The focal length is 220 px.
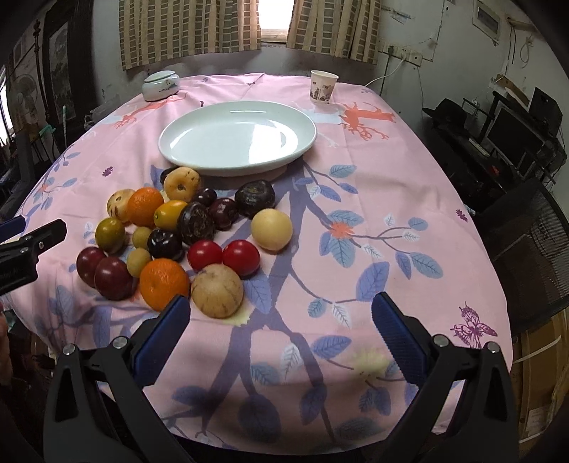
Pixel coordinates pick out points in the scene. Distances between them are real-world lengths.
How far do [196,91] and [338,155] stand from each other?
52.8 centimetres

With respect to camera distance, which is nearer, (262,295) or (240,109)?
(262,295)

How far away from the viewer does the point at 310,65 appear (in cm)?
95.3

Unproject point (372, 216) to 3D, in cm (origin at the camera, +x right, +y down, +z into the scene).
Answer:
(10.9, -2.0, 24.6)

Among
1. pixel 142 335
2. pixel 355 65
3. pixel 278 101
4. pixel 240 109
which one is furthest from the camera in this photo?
pixel 355 65

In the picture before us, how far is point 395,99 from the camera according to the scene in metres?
1.00

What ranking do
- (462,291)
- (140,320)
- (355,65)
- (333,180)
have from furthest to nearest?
(355,65), (333,180), (462,291), (140,320)

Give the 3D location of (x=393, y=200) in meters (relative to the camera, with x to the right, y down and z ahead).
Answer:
(0.150, -0.044, 0.266)

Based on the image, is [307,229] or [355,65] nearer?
[307,229]

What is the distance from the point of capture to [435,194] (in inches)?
10.89

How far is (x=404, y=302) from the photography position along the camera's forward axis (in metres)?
0.17

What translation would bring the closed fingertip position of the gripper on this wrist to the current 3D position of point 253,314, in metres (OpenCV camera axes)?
(-0.024, 0.030, 0.041)

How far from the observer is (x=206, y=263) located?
179mm

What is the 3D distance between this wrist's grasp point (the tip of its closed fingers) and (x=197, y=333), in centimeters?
6.9

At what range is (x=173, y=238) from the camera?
7.16 inches

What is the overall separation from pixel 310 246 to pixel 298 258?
1.9 cm

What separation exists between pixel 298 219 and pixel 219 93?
0.52 metres

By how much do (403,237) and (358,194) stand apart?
0.08m

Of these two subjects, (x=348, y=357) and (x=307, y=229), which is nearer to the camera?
(x=348, y=357)

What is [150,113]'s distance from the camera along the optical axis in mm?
448

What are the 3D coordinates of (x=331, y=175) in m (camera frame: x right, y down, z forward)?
(0.070, -0.080, 0.292)

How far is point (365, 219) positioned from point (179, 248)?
0.20 meters

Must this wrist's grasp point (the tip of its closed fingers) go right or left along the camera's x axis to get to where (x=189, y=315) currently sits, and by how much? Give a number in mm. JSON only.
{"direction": "left", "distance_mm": 51}

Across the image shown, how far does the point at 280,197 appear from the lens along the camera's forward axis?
262mm

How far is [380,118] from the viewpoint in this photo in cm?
43.8

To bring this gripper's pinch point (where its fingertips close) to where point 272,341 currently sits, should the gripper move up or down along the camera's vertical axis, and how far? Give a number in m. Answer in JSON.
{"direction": "down", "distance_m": 0.037}

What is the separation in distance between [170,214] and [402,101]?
1.40 metres
